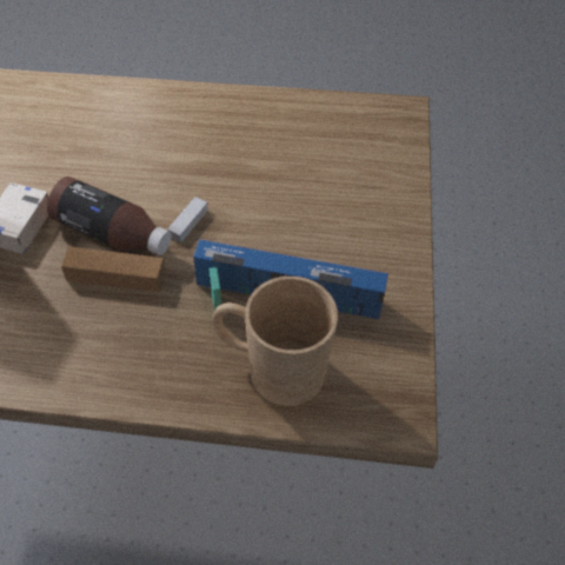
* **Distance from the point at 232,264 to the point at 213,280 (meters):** 0.031
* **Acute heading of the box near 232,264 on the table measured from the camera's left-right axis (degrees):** 12
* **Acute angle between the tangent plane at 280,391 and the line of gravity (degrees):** 3
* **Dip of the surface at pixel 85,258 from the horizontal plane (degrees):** 0
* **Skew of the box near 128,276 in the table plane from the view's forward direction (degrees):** 84
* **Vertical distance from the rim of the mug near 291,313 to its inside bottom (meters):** 0.112
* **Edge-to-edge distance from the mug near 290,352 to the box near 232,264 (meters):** 0.047
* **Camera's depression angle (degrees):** 55
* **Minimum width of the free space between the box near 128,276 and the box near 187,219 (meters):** 0.047
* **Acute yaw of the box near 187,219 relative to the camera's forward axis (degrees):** 28
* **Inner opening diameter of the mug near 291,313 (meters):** 0.081
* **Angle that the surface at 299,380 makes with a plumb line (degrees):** 2
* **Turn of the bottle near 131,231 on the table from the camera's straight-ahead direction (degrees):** 65
